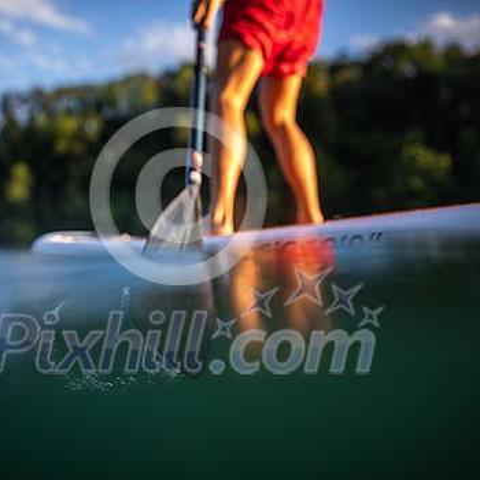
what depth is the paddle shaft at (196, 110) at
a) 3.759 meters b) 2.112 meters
b
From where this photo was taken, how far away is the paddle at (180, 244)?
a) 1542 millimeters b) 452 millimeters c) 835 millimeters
a
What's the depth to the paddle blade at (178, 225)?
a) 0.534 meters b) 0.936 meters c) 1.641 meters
c
